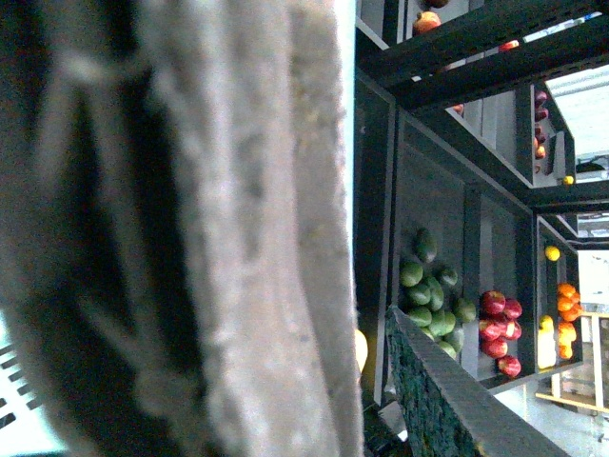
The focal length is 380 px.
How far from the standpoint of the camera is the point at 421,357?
0.265 feet

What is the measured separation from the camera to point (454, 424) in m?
0.066

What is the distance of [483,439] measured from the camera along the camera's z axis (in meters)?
0.059

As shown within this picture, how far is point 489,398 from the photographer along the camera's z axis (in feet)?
0.223

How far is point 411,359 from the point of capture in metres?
0.084
